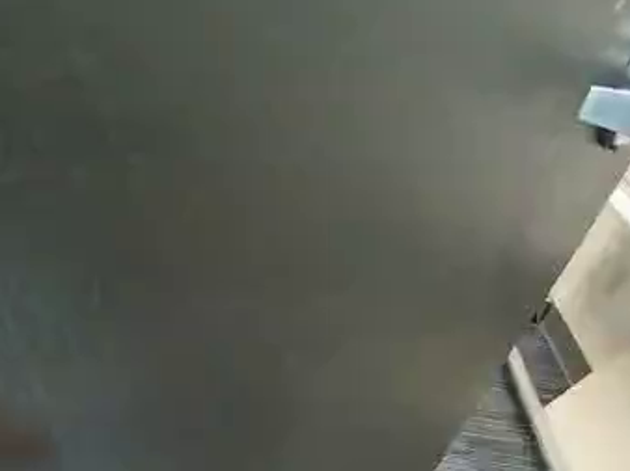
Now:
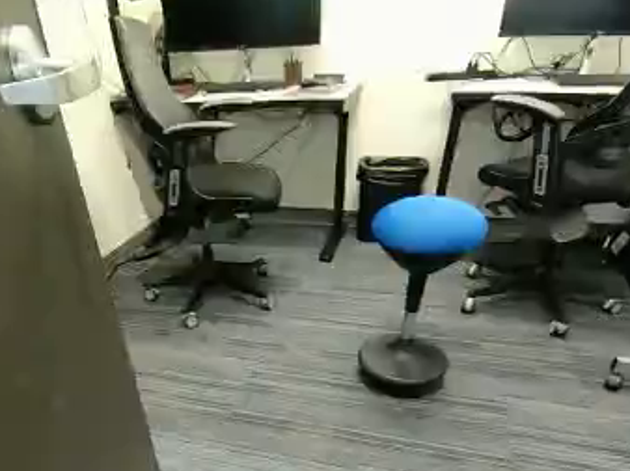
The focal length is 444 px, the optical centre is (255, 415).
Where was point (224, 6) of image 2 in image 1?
out of view
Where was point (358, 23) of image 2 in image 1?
out of view
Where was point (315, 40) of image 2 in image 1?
out of view
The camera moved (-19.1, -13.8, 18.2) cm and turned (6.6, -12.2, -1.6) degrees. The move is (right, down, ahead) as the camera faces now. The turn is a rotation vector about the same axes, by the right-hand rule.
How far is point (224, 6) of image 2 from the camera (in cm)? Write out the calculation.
Match in image 1: out of view, so can't triangulate
Depth ≈ 215.6 cm
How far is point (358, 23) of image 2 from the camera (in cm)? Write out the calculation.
Match in image 1: out of view, so can't triangulate
Depth ≈ 216.3 cm
